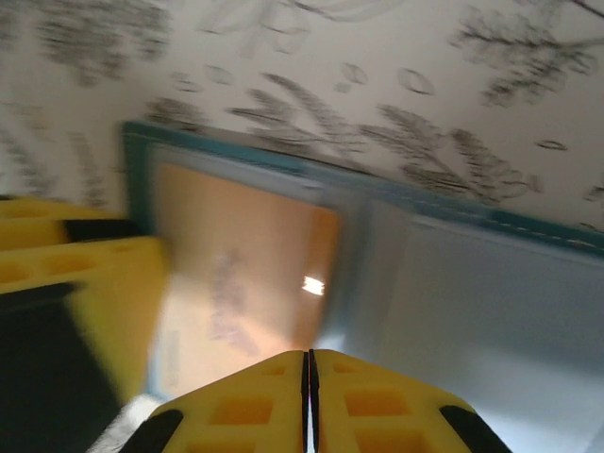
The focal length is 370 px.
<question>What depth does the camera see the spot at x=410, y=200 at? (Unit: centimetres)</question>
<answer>The camera is separated from the spot at x=410, y=200 by 8.5 cm.</answer>
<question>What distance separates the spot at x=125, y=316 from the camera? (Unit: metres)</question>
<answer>The spot at x=125, y=316 appears at a camera distance of 0.083 m.</answer>
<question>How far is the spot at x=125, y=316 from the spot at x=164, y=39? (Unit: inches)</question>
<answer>Taking depth into account, the spot at x=125, y=316 and the spot at x=164, y=39 are 2.7 in apart.</answer>
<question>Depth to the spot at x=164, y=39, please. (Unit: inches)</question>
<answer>The spot at x=164, y=39 lies at roughly 3.7 in from the camera.</answer>
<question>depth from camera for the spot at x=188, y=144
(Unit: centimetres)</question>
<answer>The depth of the spot at x=188, y=144 is 10.3 cm.</answer>
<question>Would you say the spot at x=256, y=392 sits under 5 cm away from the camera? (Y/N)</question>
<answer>N</answer>
